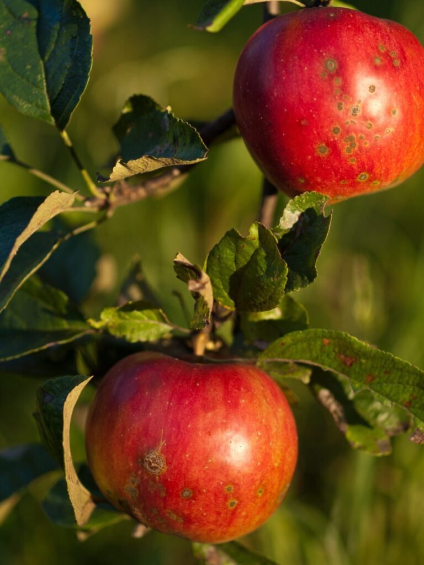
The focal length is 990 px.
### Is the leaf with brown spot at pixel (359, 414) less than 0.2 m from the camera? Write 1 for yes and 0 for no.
0

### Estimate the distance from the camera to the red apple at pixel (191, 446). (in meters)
0.33

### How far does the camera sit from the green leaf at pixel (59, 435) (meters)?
0.33

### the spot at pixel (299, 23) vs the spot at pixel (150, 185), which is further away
spot at pixel (150, 185)

